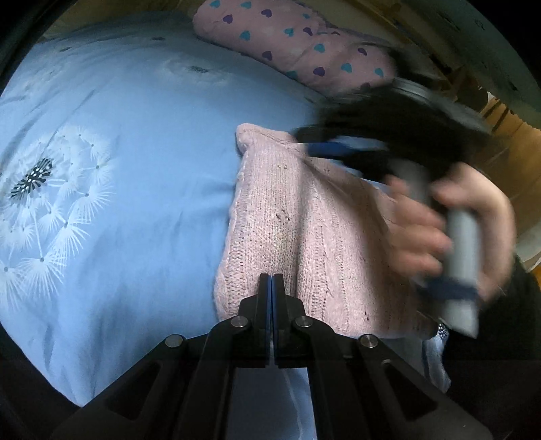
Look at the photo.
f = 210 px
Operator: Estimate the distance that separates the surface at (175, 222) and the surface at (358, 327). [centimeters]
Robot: 15.9 cm
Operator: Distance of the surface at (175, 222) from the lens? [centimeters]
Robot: 14.8 cm
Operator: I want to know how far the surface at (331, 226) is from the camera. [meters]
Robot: 0.172 m
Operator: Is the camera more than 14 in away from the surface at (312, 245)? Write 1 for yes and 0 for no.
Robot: 0
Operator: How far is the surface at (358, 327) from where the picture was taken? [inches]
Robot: 5.2 in
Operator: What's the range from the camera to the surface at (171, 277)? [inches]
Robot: 4.9 in
